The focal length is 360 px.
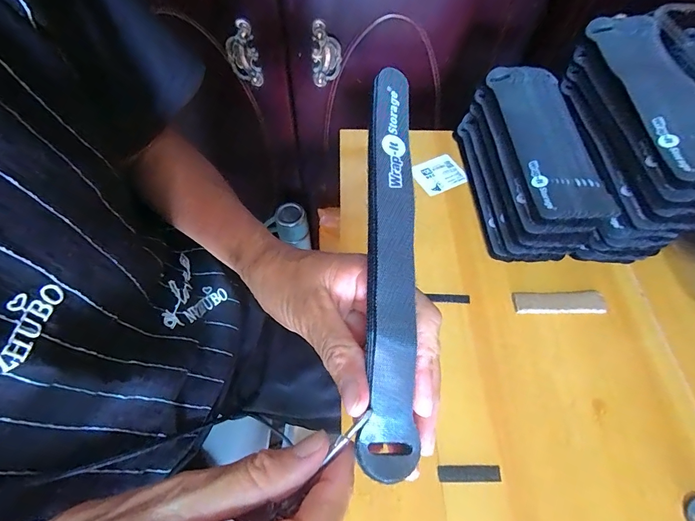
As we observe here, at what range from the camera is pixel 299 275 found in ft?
0.660

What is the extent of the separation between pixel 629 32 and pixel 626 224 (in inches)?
8.19

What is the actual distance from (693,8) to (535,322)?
1.259 ft

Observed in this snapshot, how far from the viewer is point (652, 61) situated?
0.344m

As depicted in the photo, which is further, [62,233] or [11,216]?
[62,233]

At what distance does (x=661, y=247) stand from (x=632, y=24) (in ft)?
0.755

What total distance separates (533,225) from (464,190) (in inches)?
4.78

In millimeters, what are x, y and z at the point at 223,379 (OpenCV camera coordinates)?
(-120, 116, 349)

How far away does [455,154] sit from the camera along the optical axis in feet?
1.509

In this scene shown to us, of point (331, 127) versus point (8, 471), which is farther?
point (331, 127)

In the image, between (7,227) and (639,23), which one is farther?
(639,23)

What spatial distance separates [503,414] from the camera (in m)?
0.308

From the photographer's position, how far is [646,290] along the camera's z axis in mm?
369

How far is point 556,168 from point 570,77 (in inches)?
5.74

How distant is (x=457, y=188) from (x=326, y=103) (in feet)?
0.864

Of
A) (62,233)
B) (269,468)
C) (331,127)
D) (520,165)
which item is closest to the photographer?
(269,468)

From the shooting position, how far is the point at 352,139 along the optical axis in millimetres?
475

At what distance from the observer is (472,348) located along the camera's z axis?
0.335 m

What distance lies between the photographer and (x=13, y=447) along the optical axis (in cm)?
19.7

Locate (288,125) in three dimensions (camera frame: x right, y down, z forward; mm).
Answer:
(-97, -224, 599)

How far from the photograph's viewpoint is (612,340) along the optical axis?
1.128 ft

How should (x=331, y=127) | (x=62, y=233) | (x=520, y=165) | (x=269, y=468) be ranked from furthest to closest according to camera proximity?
(x=331, y=127)
(x=520, y=165)
(x=62, y=233)
(x=269, y=468)

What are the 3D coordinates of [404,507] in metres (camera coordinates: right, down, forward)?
(0.042, 0.179, 0.262)
